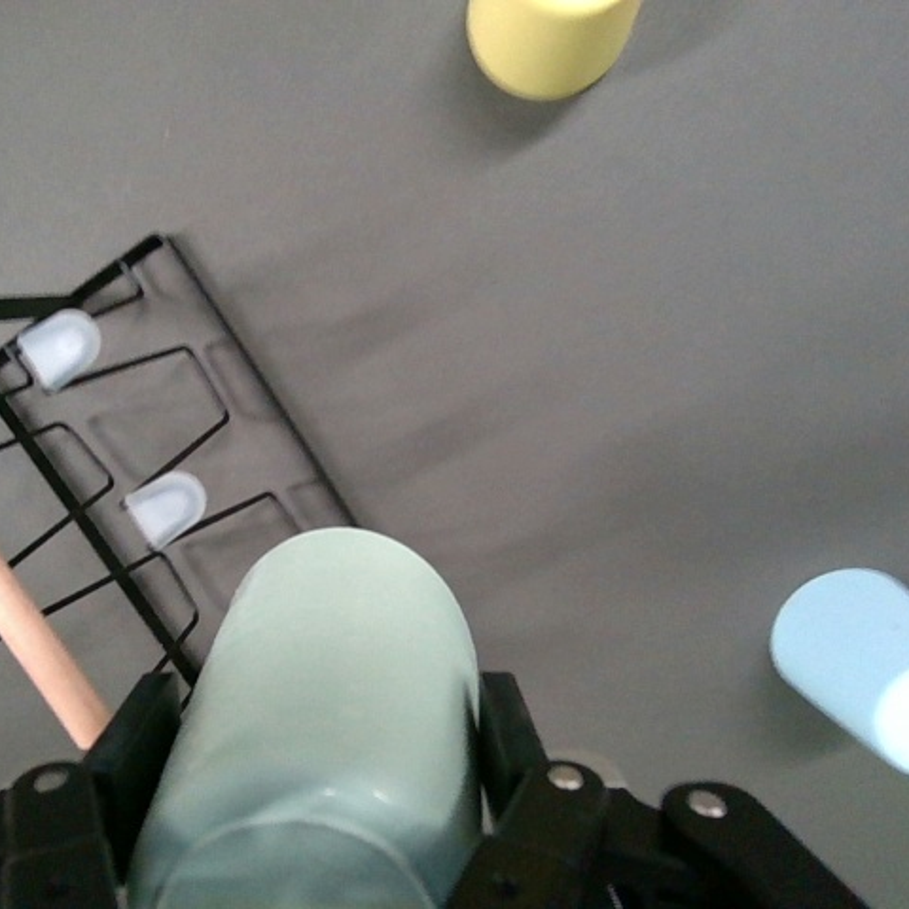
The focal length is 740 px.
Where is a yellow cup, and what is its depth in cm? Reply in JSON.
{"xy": [542, 48], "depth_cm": 29.4}
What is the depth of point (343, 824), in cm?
10.9
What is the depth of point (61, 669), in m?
0.22
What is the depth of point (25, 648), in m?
0.22
